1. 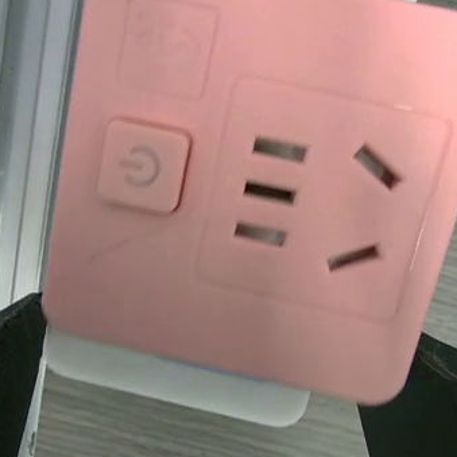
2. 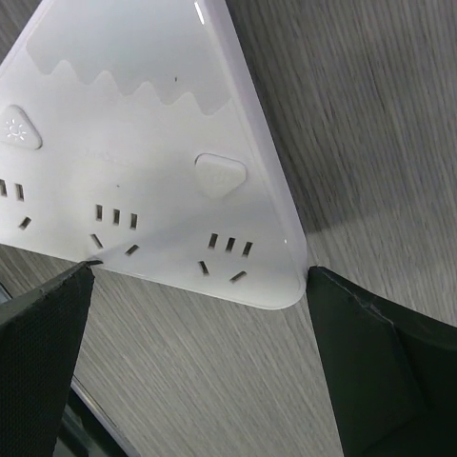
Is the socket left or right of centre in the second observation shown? left
